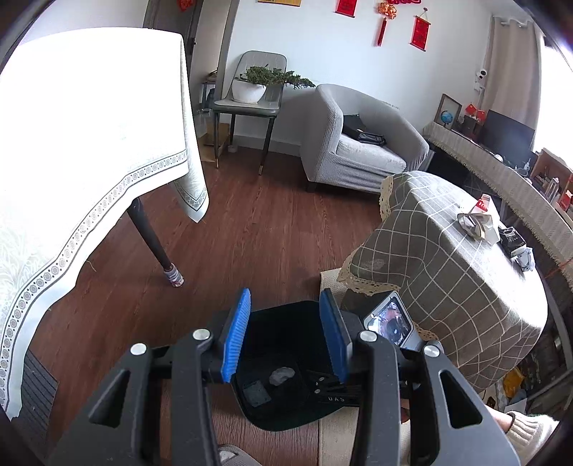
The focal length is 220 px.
- 3D distance between the spot at pixel (379, 305) and the spot at pixel (347, 115): 1534 millimeters
- nearest to cam (the spot at pixel (338, 137)|the spot at pixel (292, 196)): the spot at pixel (338, 137)
- the spot at pixel (347, 115) z distance from camera: 1363 millimeters
- distance camera to the spot at pixel (337, 116): 927 millimeters
- the spot at pixel (379, 305) range from camera: 206 millimeters
- distance from camera to the spot at pixel (321, 271): 868 millimeters
- the spot at pixel (317, 59) depth from viewpoint: 1219 millimeters
